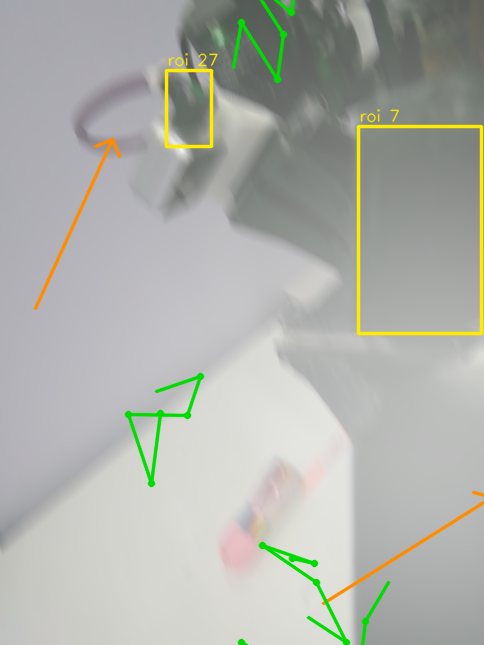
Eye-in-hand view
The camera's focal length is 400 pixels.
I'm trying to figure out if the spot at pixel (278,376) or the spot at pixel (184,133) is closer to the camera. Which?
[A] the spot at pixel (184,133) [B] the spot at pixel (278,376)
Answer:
[A]
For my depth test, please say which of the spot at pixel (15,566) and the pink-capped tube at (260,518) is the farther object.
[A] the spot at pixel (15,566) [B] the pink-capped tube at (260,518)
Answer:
[A]
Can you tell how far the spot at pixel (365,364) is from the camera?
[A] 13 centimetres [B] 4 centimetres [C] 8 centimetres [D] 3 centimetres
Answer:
[C]
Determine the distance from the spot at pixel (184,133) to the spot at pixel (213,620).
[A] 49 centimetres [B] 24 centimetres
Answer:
[A]
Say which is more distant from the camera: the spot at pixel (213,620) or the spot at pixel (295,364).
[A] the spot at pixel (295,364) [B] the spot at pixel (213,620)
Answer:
[B]
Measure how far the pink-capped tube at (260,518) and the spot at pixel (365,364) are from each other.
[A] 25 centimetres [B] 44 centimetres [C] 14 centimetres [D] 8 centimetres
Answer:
[B]
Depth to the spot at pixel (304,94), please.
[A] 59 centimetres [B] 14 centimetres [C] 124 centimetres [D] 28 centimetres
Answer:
[D]
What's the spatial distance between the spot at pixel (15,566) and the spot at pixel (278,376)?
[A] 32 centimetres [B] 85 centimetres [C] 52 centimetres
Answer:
[C]
